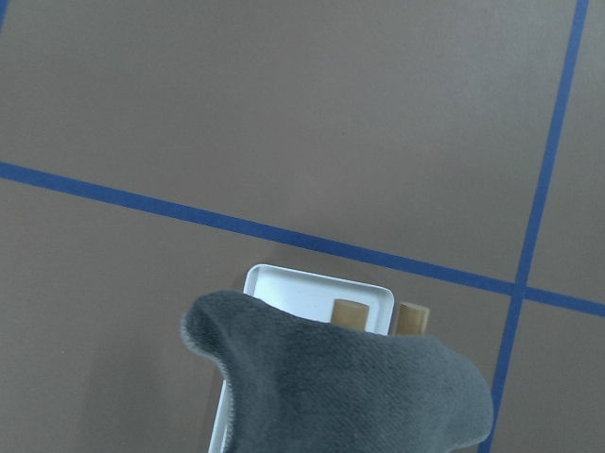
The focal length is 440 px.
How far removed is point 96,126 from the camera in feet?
0.938

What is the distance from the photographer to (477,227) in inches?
13.02

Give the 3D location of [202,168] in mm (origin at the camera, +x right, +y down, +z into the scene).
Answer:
(-68, -41, 297)

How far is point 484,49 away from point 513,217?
0.129 m

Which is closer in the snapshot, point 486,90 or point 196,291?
point 196,291

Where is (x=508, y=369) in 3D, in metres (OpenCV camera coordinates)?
(0.157, 0.108, 0.336)

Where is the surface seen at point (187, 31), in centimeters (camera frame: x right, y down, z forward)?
(-7.7, -13.3, 29.5)

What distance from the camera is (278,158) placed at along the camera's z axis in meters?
0.306

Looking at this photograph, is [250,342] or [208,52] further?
[208,52]

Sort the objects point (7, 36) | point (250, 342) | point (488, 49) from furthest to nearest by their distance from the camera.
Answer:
point (488, 49) → point (7, 36) → point (250, 342)

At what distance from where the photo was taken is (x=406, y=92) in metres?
0.320

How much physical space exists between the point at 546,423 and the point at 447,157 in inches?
8.76

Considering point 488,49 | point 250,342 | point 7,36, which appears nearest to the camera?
point 250,342

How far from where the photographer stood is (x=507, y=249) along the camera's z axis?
1.099 ft

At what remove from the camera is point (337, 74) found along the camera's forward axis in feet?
1.022

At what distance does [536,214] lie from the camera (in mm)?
339

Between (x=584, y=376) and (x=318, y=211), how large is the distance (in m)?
0.252

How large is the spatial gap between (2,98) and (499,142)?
0.344 meters

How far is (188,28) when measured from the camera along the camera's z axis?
295 millimetres

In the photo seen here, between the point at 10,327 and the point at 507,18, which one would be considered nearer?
the point at 10,327

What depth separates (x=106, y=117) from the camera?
0.941 feet

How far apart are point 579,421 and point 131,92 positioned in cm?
41.5

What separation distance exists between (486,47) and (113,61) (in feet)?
0.874
